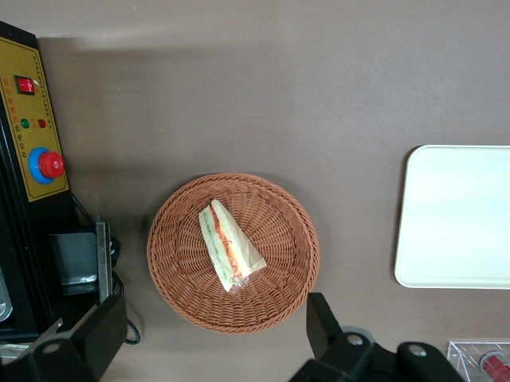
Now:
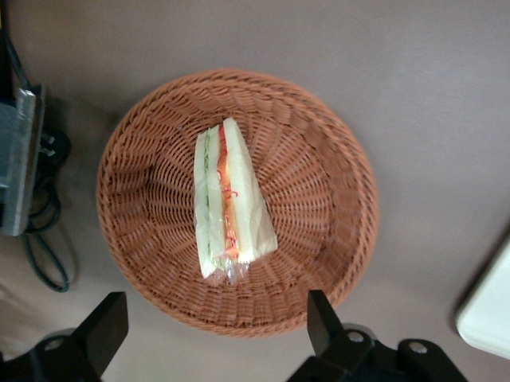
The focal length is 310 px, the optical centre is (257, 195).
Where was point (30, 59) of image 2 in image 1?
[86, 200]
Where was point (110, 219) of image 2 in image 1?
[160, 280]
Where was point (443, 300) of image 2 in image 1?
[381, 264]
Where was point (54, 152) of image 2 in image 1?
[114, 250]
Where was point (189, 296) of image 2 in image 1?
[222, 314]
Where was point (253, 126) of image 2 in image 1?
[228, 199]
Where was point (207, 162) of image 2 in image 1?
[209, 228]
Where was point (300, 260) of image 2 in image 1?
[283, 268]
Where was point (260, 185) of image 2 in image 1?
[244, 231]
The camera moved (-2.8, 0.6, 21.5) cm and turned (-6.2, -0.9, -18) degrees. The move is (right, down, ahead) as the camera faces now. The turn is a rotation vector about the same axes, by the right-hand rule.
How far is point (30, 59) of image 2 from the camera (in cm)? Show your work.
Match in image 1: (86, 200)
Lens distortion: small
Corrected for the turn = (86, 200) rotated by (6.2, 0.9, 18) degrees = (102, 114)
Shift in x = 102 - 30 = 72 px
Pixels from centre = 102 - 257 = -155 px
Depth = (focal length * move right - pixels from centre * move ahead) / shift = (310 * (-2.8) - (-155) * 21.5) / 72 = (-868 - (-3332.5)) / 72 = 2464.5 / 72 = 34.2 cm
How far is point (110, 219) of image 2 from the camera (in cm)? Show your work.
Match in image 1: (160, 280)
Lens distortion: small
Corrected for the turn = (160, 280) rotated by (6.2, 0.9, 18) degrees = (151, 213)
Shift in x = 151 - 110 = 41 px
Pixels from centre = 151 - 257 = -106 px
Depth = (focal length * move right - pixels from centre * move ahead) / shift = (310 * (-2.8) - (-106) * 21.5) / 41 = (-868 - (-2279)) / 41 = 1411 / 41 = 34.4 cm
